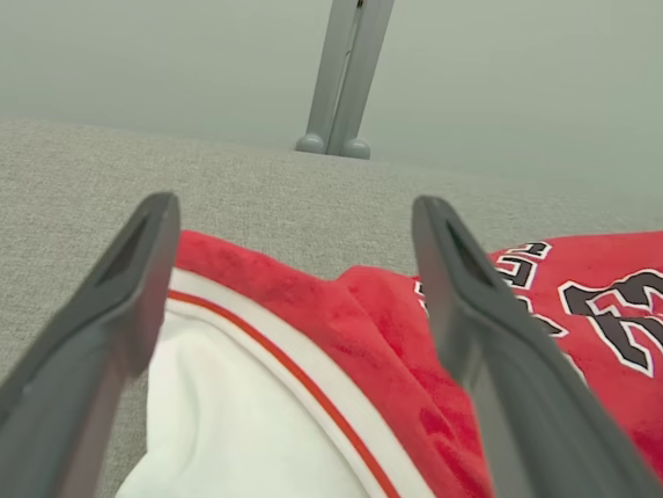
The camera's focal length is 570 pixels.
Q: how far is pixel x=8, y=439 from pixel x=388, y=375 in real life
A: Roughly 6.1 inches.
Q: Is pixel x=508, y=50 less than 10 inches from the camera?
A: no
Q: Report the point-to-point distance between pixel x=508, y=50 and pixel x=292, y=122.
A: It's about 11.9 inches.
Q: Along the viewing direction, how far away is pixel x=547, y=1?
A: Looks like 27.9 inches.
